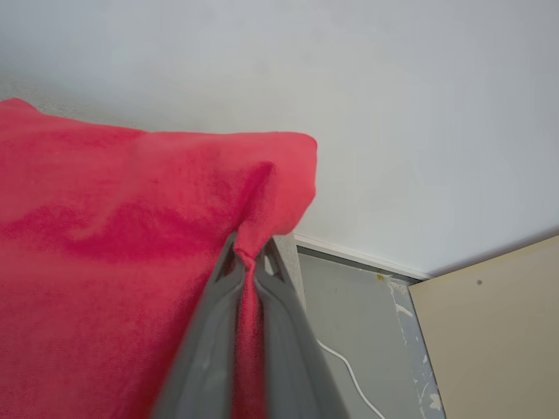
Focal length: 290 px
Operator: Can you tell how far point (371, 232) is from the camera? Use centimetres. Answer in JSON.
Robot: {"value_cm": 61.0}
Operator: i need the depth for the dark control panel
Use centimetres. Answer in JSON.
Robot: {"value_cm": null}
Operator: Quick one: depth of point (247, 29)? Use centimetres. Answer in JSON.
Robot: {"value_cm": 29.8}
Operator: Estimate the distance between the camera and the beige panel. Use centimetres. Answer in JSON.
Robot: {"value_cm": 66.7}
